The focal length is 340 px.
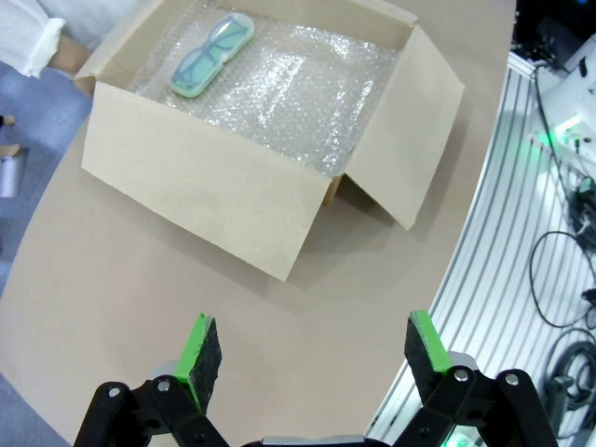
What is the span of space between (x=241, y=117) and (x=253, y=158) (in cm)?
11.9

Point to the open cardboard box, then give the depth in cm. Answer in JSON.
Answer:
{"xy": [196, 190], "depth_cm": 37.7}

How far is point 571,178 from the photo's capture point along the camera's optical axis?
1.907ft

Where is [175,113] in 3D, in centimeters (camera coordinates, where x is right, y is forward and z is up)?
(-14.5, 36.8, 13.7)

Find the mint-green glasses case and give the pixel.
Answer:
(213, 55)

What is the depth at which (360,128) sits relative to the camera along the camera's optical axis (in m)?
0.43

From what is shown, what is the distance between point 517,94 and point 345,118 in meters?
0.51

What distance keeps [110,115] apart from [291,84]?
254 mm

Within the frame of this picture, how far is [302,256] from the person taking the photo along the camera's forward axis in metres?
0.41

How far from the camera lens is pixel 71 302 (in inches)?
15.86

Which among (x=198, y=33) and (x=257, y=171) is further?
(x=198, y=33)

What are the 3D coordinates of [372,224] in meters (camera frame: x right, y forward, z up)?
(0.095, 0.419, 0.005)

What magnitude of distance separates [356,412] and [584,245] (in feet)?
1.99

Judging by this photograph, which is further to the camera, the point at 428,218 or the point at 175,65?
the point at 175,65

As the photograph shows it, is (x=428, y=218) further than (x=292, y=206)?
Yes

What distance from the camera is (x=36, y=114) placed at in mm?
1546

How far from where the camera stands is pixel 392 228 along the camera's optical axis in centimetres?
41.7

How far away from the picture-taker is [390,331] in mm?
392

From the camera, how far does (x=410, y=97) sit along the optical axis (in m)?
0.36
